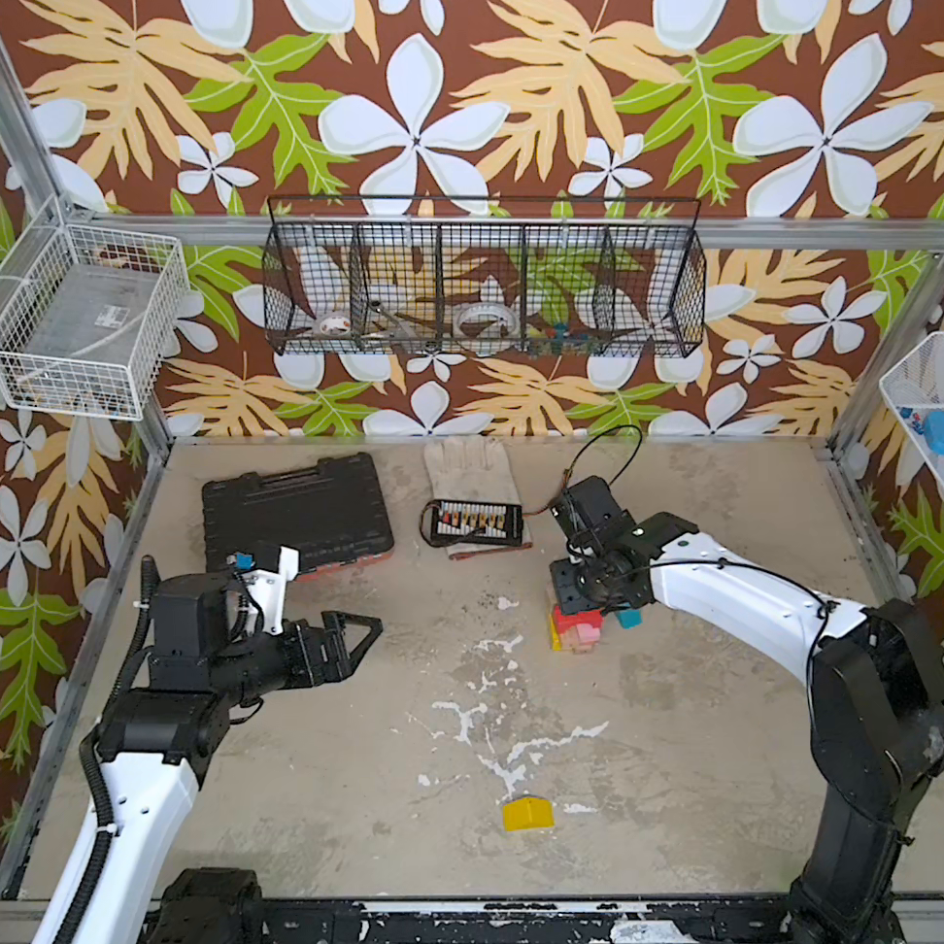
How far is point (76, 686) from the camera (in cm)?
99.2
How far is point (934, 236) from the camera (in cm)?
95.5
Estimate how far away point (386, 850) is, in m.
0.823
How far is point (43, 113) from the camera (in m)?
0.841
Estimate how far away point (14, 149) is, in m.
0.844
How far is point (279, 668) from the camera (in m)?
0.671
